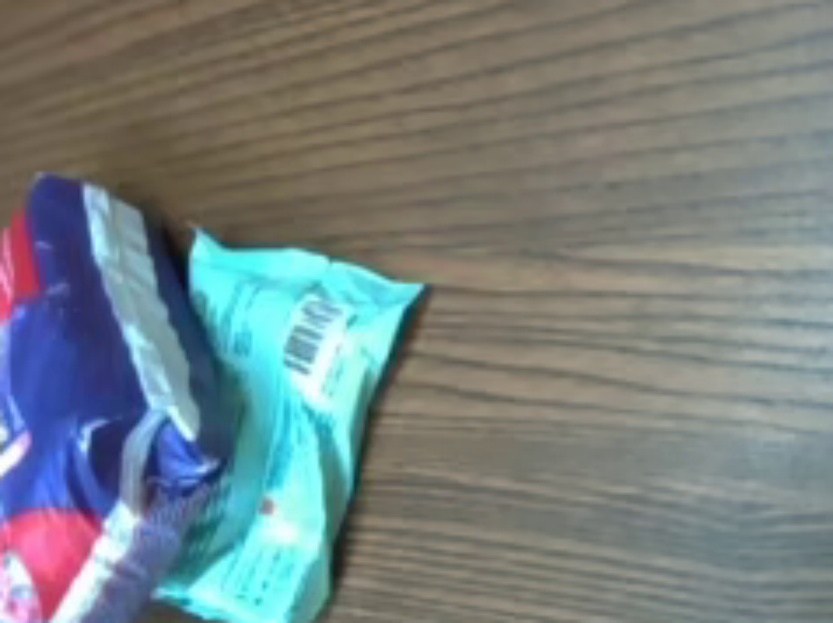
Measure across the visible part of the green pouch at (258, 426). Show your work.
True span ≈ 12.2 cm
Edges: (200, 614), (312, 253)
Apparent span = √((312 − 200)² + (614 − 253)²) = 378 px
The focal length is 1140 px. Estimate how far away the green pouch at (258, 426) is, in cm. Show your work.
Depth = focal length × true span ÷ apparent span = 1140 × 12.2 ÷ 378 = 36.8 cm
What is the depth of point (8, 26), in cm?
43.5
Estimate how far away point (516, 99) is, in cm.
35.2
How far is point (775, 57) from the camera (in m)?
0.321
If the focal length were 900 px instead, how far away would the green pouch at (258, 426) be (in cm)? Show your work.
Depth = focal length × true span ÷ apparent span = 900 × 12.2 ÷ 378 = 29.0 cm
